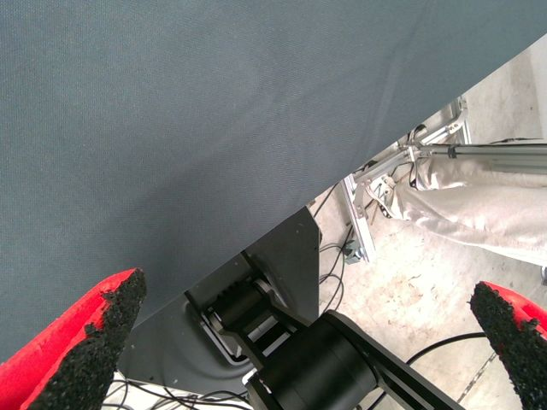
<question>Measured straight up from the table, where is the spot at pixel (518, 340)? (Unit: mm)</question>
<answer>159 mm</answer>
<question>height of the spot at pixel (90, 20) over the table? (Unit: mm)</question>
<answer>0 mm</answer>
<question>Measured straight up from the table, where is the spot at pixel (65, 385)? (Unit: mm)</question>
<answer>130 mm</answer>
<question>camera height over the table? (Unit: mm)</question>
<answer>196 mm</answer>
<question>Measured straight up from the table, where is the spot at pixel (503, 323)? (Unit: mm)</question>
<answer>154 mm</answer>
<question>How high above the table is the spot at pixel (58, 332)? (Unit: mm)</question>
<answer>117 mm</answer>
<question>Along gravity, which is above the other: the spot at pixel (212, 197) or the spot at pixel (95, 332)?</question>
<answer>the spot at pixel (95, 332)</answer>
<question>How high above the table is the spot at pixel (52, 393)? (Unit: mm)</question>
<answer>130 mm</answer>
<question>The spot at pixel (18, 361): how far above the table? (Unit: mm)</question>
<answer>123 mm</answer>
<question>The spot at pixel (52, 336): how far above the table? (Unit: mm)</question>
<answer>118 mm</answer>
